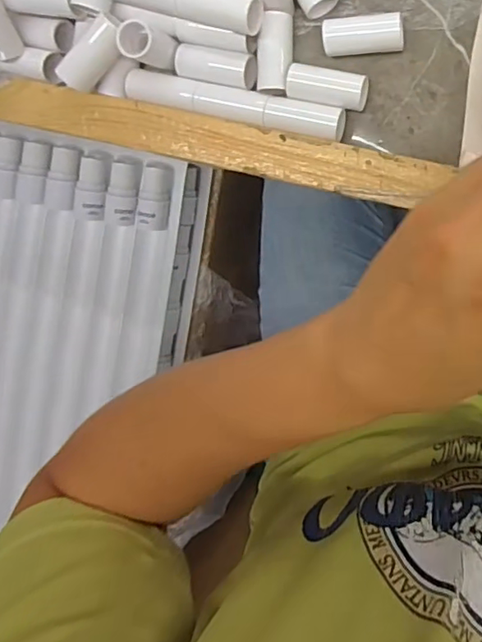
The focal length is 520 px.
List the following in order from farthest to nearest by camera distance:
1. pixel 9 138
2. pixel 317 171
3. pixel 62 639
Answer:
pixel 9 138
pixel 317 171
pixel 62 639

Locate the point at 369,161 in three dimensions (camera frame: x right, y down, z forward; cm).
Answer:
(7.5, -9.4, 27.7)

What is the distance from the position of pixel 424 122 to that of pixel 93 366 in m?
0.396

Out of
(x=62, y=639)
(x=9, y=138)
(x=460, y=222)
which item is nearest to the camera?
(x=460, y=222)

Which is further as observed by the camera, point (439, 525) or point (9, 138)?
point (9, 138)

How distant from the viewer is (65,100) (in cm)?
34.1

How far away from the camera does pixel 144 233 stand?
1.665 feet

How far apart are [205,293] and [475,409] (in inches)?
11.88

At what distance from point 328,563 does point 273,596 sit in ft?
0.089

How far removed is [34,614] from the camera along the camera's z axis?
0.890 feet

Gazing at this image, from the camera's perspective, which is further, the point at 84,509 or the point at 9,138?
the point at 9,138

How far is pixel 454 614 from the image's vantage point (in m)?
0.222

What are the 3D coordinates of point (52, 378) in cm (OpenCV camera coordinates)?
(-16.4, 4.0, 57.8)

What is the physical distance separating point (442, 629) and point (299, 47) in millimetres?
302

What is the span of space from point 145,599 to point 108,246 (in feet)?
1.056

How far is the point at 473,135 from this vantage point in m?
0.272

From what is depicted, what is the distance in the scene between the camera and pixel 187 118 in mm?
313

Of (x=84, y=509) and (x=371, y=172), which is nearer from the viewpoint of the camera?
(x=371, y=172)

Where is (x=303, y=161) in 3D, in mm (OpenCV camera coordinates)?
(39, -96, 292)

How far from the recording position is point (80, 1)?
30.5 centimetres

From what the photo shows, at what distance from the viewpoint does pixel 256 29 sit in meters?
0.283

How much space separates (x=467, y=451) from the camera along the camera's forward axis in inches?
12.85

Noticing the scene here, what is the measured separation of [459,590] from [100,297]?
1.324 ft
